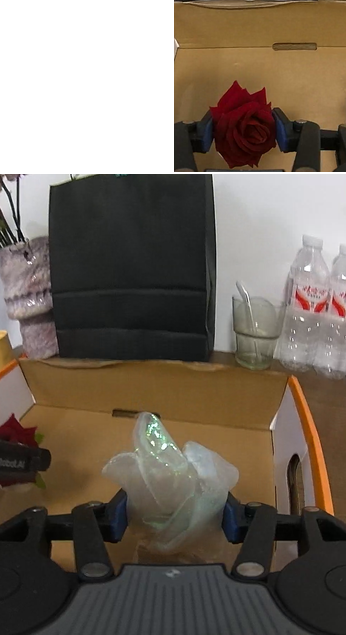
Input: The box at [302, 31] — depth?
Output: ~247 mm
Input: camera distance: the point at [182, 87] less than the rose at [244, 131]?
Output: no
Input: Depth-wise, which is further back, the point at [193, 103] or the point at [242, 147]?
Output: the point at [193, 103]
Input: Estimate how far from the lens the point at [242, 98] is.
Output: ~136 mm
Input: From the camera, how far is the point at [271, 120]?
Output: ~128 mm
